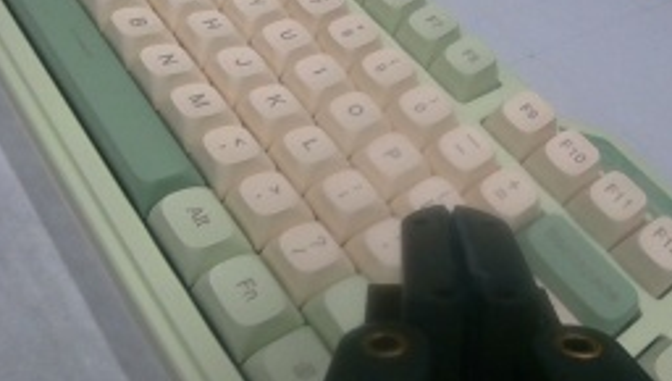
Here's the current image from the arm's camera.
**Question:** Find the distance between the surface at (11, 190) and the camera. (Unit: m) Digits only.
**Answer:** 0.18

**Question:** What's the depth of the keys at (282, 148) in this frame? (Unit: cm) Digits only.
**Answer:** 16

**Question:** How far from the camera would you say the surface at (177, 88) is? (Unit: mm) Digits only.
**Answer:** 169

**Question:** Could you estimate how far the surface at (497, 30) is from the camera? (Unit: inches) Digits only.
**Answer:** 11

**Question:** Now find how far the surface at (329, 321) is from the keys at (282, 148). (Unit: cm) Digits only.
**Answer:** 5

